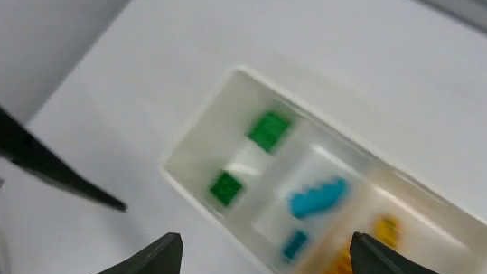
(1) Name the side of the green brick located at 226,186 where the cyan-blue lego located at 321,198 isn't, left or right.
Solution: left
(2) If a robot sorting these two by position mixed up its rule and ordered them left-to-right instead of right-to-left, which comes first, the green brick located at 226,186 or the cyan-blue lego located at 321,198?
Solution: the green brick
